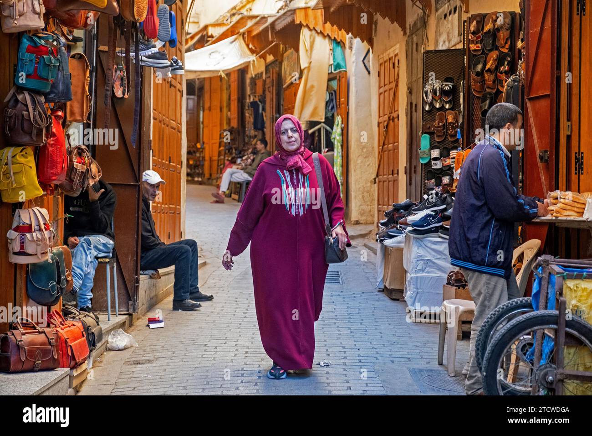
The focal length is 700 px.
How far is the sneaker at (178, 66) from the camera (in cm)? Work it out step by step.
Edges: (176, 56), (176, 75)
Actual size across the line of sight ≈ 23.6 cm
Apparent size = 75 - 56 = 19 px
Depth = focal length × actual size / apparent size = 700 × 23.6 / 19 = 869.5 cm
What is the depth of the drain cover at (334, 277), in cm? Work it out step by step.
Edges: (325, 278), (342, 278)
Actual size across the line of sight ≈ 24.4 cm
Apparent size = 342 - 325 = 17 px
Depth = focal length × actual size / apparent size = 700 × 24.4 / 17 = 1004.7 cm
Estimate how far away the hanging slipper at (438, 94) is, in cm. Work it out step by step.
Edges: (436, 80), (438, 108)
Actual size across the line of sight ≈ 36.6 cm
Apparent size = √((438 - 436)² + (108 - 80)²) = 28 px
Depth = focal length × actual size / apparent size = 700 × 36.6 / 28 = 915.0 cm
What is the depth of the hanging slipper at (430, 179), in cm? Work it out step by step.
Edges: (430, 169), (430, 189)
Actual size across the line of sight ≈ 27.1 cm
Apparent size = 189 - 169 = 20 px
Depth = focal length × actual size / apparent size = 700 × 27.1 / 20 = 948.5 cm
